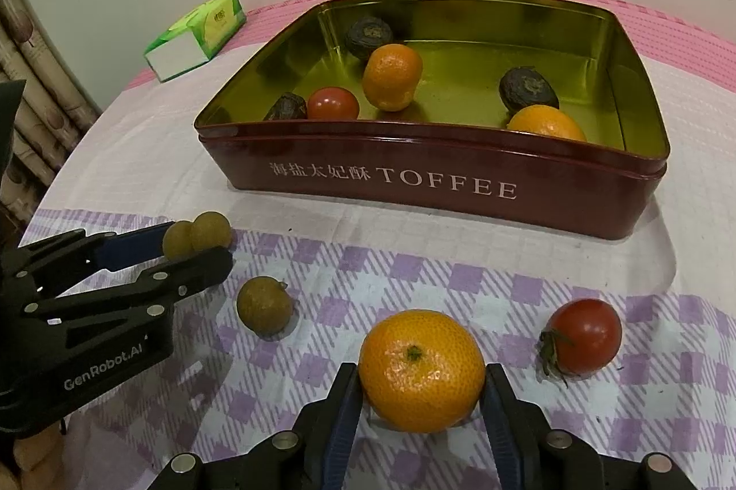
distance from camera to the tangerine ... 0.101 m
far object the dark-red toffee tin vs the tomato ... the dark-red toffee tin
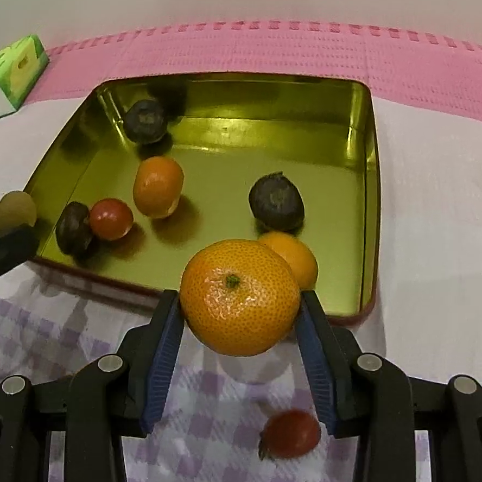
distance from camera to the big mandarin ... 0.100 m
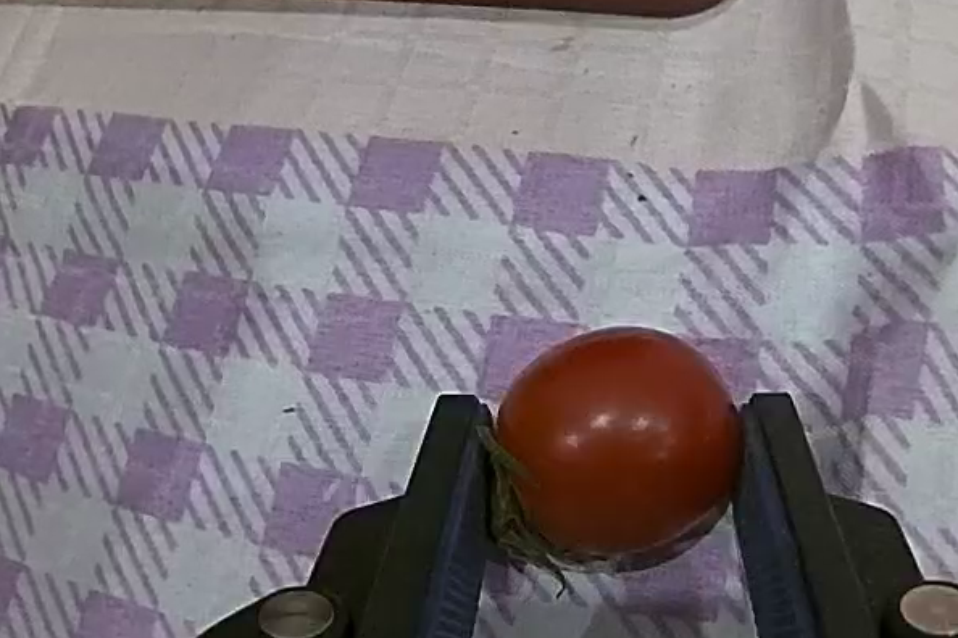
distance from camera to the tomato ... 0.107 m
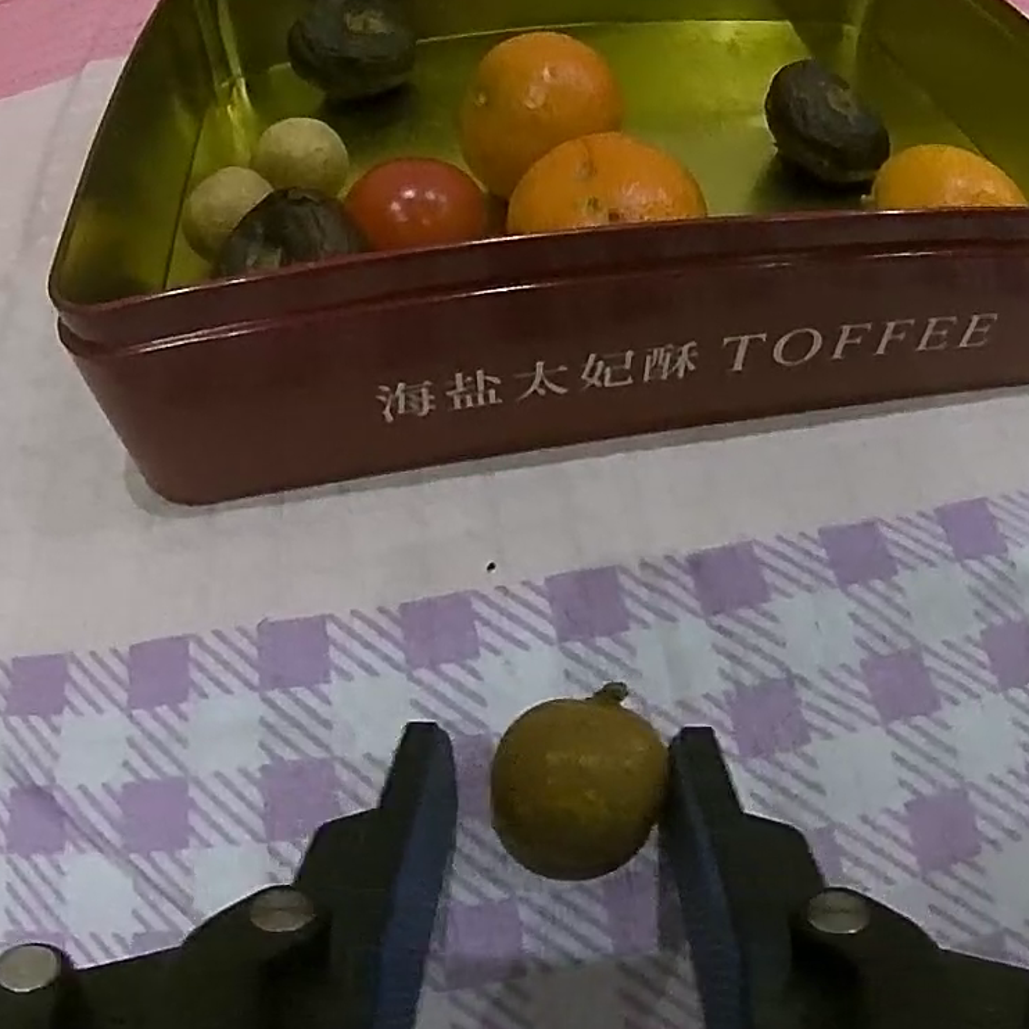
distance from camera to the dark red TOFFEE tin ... 0.154 m
